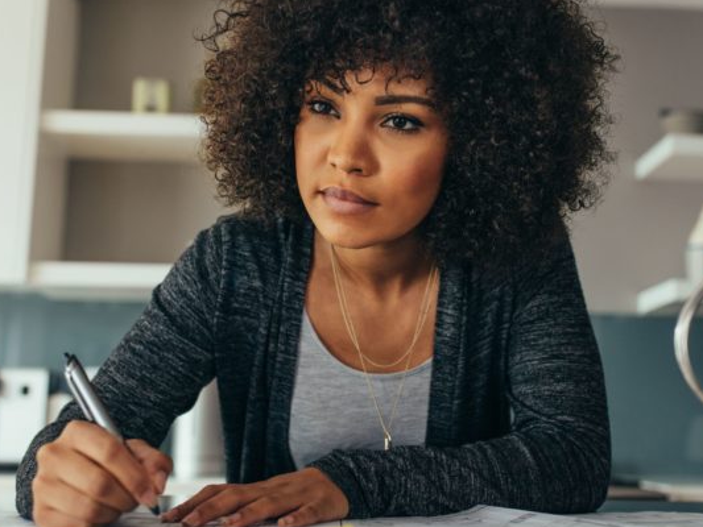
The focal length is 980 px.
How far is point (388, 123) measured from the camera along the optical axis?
1.15m

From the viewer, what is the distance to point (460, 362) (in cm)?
121

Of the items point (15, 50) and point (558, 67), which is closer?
point (558, 67)

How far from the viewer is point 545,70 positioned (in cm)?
125

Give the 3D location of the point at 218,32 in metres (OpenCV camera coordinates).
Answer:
(-0.19, -0.32, 1.38)

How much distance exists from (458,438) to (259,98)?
1.70 feet

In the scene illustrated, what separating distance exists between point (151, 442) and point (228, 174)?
43cm

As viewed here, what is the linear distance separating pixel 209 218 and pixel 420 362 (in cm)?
189

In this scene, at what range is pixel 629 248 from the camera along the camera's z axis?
10.0 feet

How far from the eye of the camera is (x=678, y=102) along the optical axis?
10.3ft

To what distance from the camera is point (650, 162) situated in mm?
2916

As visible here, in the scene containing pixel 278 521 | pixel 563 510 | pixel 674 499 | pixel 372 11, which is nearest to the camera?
pixel 278 521

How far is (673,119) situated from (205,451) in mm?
1662

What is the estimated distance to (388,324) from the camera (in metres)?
1.33

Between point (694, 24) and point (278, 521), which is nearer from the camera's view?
point (278, 521)

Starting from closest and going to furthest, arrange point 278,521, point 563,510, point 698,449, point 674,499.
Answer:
1. point 278,521
2. point 563,510
3. point 674,499
4. point 698,449

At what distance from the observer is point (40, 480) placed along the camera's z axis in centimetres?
72

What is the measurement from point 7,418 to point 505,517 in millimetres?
2135

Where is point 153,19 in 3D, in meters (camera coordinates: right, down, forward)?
(-0.63, -0.78, 3.18)

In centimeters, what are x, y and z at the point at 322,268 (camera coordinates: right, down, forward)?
(-4, 1, 133)

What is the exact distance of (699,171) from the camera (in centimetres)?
299

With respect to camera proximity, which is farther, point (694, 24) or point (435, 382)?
point (694, 24)

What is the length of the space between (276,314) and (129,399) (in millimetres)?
219
